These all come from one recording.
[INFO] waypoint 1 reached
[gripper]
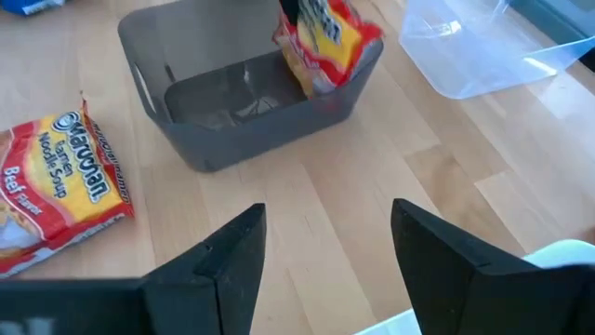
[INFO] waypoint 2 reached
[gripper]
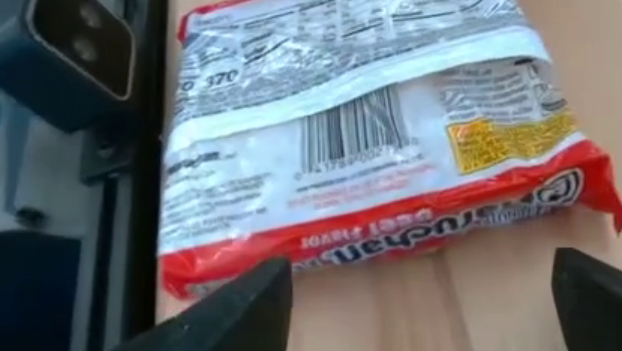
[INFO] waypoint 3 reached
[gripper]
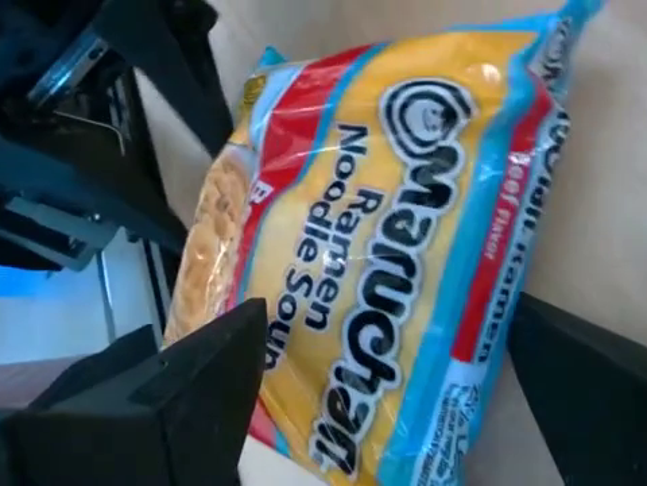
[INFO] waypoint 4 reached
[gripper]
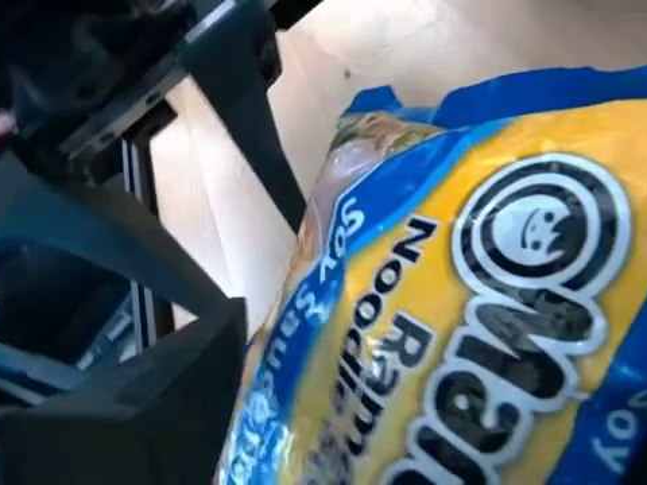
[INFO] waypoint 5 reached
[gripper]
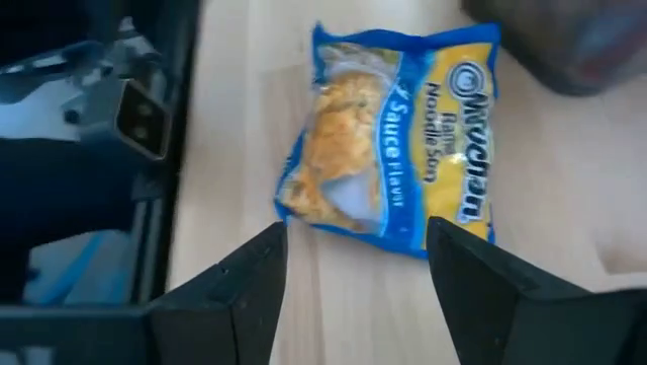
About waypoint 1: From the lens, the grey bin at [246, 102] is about 31.6 centimetres away.
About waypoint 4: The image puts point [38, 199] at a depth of 11.8 centimetres.
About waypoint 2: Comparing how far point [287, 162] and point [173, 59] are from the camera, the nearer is point [287, 162].
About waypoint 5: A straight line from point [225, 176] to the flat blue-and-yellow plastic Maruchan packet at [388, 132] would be 11.3 centimetres long.
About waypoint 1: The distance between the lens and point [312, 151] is 28.8 centimetres.
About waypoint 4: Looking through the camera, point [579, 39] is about 11.6 centimetres away.
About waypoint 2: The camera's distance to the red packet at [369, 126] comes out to 12.9 centimetres.
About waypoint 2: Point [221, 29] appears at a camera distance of 17.7 centimetres.
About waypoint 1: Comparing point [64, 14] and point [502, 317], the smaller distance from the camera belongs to point [502, 317].
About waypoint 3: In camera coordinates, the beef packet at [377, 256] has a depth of 9.1 centimetres.
